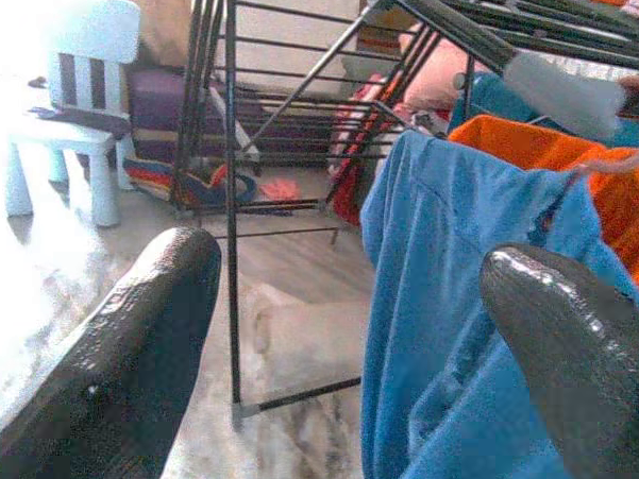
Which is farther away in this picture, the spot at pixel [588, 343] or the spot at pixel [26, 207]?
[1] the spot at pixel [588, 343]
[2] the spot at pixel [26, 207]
2
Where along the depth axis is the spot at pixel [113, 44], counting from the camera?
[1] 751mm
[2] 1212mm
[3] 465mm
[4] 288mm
2
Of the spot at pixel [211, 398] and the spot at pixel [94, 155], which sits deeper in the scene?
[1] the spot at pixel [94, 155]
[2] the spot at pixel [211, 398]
1
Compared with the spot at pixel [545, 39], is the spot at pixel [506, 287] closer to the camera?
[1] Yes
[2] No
1
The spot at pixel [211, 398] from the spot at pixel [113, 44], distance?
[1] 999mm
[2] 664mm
1
